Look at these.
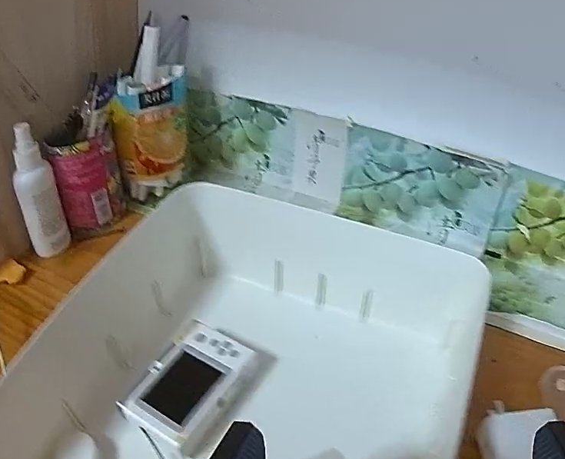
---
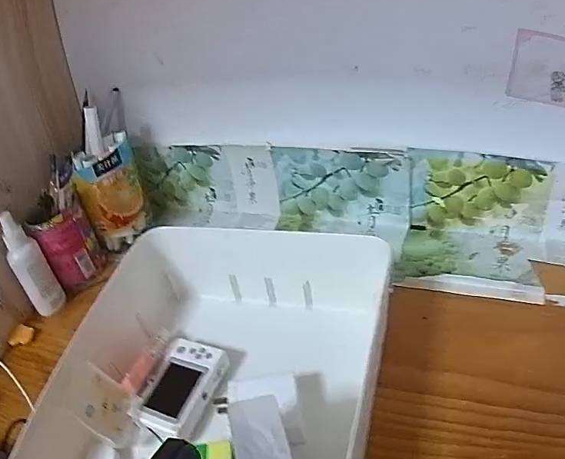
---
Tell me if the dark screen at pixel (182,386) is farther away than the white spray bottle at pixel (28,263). Nope
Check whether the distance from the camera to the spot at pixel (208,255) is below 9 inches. Nope
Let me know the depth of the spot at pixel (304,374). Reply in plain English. Around 15.5 inches.
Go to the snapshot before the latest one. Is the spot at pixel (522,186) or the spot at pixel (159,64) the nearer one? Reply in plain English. The spot at pixel (522,186) is closer.
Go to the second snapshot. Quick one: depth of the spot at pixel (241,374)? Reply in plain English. Roughly 16.0 inches from the viewpoint.
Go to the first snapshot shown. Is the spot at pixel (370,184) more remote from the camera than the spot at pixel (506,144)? Yep
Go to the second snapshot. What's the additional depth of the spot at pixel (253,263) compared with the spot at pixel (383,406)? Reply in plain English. It's 3.6 inches deeper.
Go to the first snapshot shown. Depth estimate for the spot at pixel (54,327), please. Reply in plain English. Somewhere near 10.4 inches.
